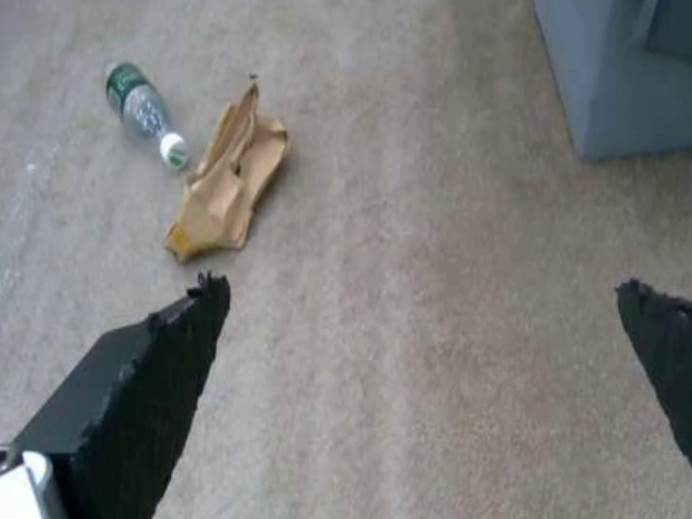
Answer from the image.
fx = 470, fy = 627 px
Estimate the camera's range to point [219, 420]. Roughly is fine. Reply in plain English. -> The picture puts point [219, 420] at a depth of 47 cm.
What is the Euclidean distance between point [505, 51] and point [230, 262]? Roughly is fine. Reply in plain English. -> The distance of point [505, 51] from point [230, 262] is about 43 cm.
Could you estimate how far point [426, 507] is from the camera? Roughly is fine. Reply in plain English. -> Point [426, 507] has a depth from the camera of 39 cm.
